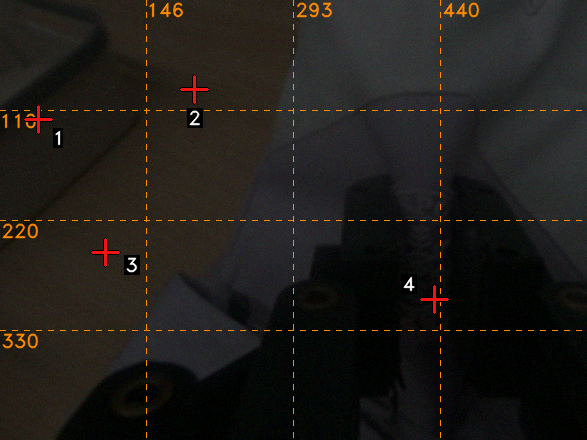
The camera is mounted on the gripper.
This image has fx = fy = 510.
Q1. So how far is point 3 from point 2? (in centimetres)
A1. 16.9 cm

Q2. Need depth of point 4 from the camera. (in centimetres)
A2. 9.2 cm

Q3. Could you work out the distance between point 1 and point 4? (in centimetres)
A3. 35.5 cm

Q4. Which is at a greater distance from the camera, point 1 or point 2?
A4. Point 2

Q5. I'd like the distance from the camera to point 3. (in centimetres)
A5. 38.0 cm

